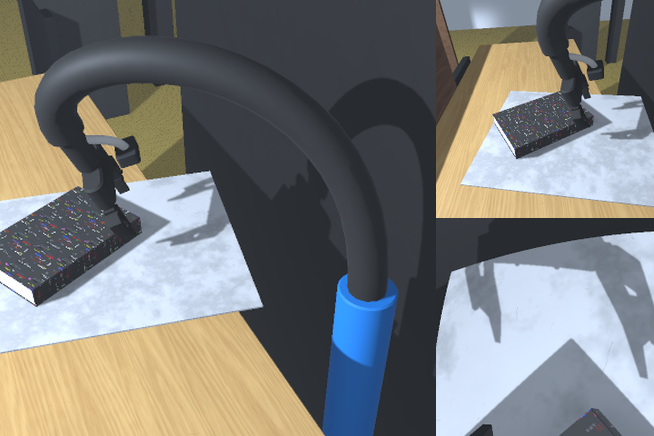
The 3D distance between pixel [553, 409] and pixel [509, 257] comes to 15.6 cm.
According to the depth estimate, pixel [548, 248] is 22.0 cm from the camera.
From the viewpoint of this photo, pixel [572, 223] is 45.0 cm away.
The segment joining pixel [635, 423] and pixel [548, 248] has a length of 17.5 cm.
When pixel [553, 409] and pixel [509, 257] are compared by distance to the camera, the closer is pixel [553, 409].
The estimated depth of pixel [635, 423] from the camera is 13.8 cm.
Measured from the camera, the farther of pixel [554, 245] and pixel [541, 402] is pixel [554, 245].
